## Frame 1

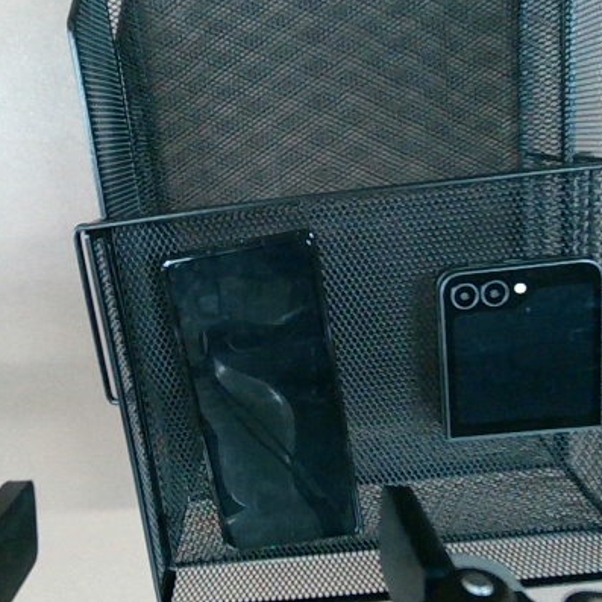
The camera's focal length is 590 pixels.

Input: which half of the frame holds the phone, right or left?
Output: right
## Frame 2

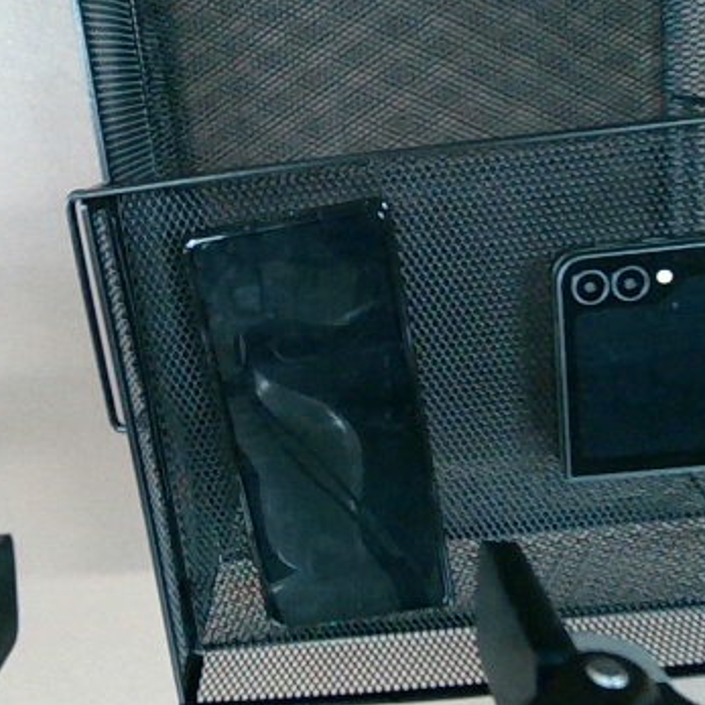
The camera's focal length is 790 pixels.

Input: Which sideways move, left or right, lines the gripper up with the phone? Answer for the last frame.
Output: right
